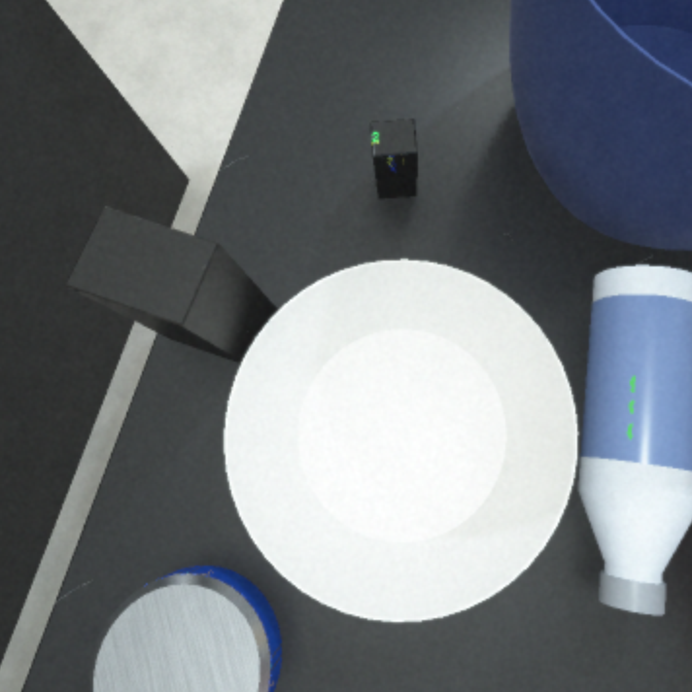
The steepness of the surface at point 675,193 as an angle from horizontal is 86 deg.
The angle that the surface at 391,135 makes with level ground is 0 deg.
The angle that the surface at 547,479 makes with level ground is 53 deg.
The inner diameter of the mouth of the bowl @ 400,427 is 170 millimetres.
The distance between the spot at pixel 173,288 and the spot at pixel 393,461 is 154 millimetres.
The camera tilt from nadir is 12 deg.
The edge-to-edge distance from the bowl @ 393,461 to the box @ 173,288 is 6 millimetres.
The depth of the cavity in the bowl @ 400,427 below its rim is 36 millimetres.
